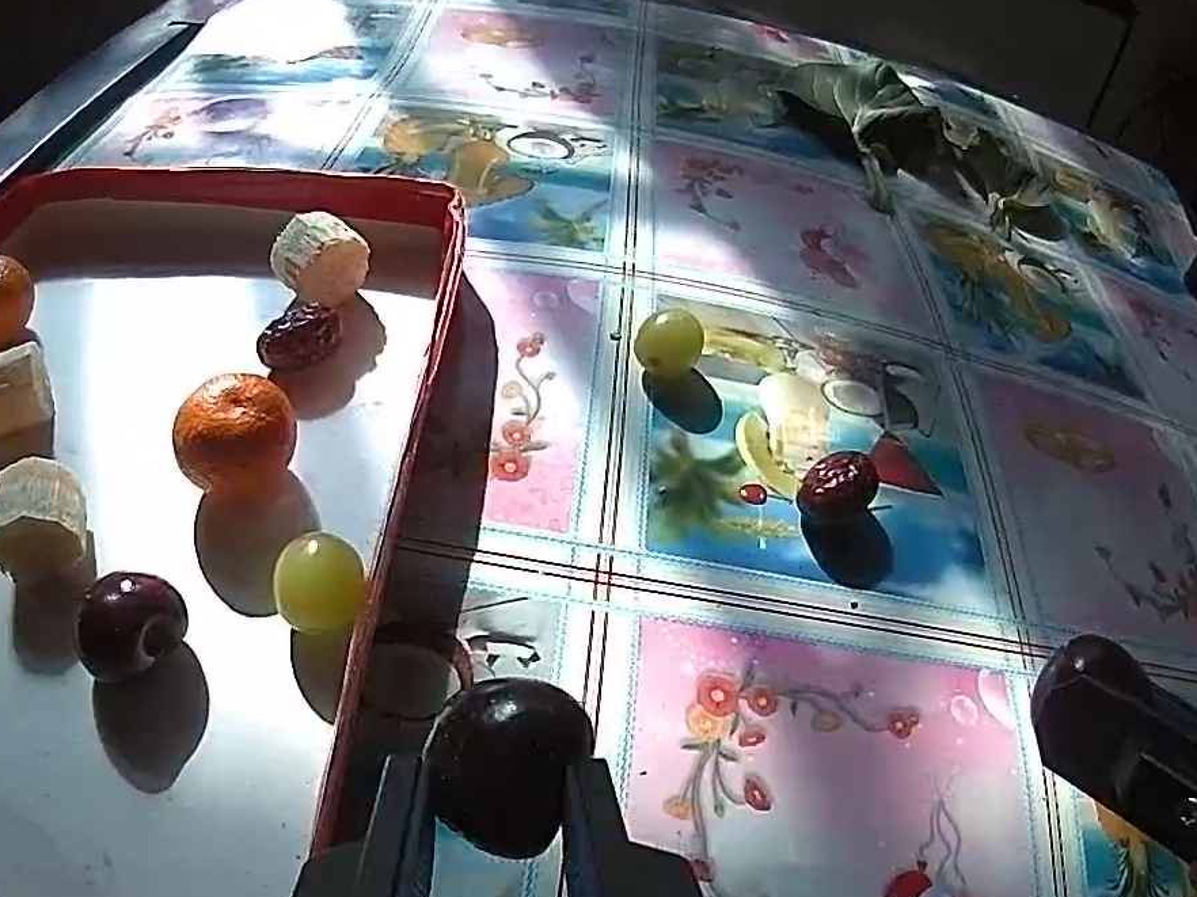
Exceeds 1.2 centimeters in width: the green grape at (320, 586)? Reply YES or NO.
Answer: YES
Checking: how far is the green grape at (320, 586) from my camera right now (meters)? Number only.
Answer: 0.203
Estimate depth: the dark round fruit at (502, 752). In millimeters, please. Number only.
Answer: 120
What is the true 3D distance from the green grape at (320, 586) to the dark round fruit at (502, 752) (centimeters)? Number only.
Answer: 9.7
